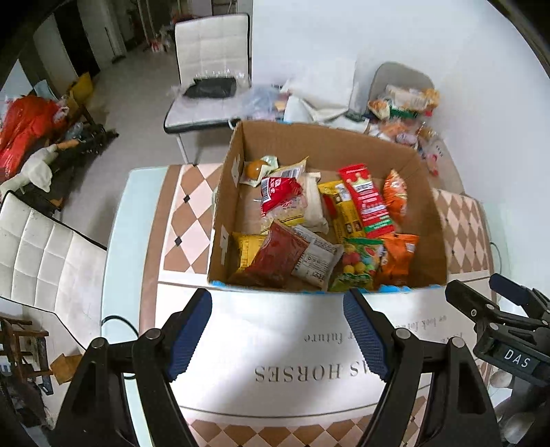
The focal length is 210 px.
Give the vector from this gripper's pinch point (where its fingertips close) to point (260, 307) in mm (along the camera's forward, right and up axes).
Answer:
(175, -26, -78)

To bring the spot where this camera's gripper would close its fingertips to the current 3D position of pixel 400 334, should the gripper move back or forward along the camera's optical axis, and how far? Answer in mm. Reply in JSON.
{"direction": "back", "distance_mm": 60}

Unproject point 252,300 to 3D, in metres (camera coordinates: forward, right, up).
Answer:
(0.309, -0.037, -0.102)

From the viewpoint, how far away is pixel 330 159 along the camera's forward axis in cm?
36.0

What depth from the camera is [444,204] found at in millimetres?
406

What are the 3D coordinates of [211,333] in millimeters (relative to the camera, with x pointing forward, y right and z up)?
(286, -101, -153)

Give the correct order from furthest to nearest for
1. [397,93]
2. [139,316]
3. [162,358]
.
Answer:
[397,93] → [139,316] → [162,358]

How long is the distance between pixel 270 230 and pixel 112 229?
32.3cm

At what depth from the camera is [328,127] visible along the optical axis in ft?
0.966

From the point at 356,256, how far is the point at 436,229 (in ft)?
0.480

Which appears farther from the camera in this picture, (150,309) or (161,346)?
(150,309)

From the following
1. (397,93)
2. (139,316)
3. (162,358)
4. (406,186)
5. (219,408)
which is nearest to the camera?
(162,358)

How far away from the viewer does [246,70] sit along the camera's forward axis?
0.865 m

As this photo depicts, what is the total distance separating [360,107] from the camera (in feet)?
2.714

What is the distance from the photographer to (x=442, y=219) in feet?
1.281

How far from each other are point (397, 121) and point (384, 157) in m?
0.618

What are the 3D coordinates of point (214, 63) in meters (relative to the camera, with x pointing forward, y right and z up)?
(0.807, -0.333, 0.901)

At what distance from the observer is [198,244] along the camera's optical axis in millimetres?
331

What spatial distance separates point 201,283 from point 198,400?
0.668ft

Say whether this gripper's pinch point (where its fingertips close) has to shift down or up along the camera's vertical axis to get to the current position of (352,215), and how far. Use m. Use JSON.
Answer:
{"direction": "up", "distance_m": 0.064}

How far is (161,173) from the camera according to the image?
371mm

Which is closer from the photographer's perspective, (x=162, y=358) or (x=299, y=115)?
(x=162, y=358)

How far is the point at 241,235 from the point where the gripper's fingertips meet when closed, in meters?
0.194

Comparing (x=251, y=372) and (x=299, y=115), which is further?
(x=299, y=115)

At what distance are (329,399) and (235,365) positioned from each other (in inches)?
6.52

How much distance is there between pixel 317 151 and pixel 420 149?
81.2 centimetres

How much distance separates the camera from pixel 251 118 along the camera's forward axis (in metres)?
0.772
